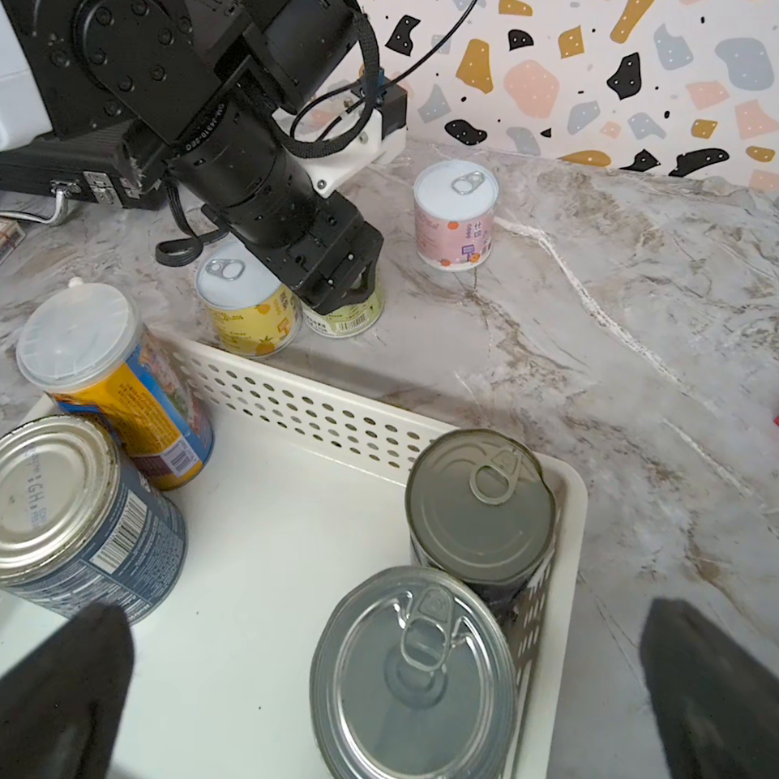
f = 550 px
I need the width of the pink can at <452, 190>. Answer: 67 millimeters
